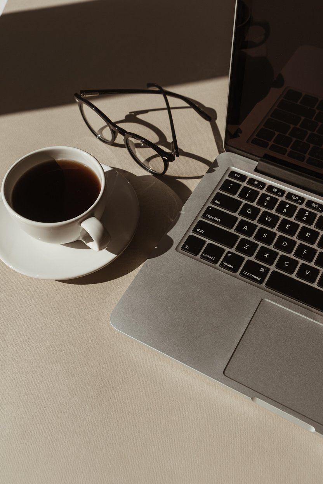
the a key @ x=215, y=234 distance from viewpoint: 0.566 meters.
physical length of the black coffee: 0.083 meters.
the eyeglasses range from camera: 0.630 meters.
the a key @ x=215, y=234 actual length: 0.041 meters.
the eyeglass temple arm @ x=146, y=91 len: 0.149 meters.
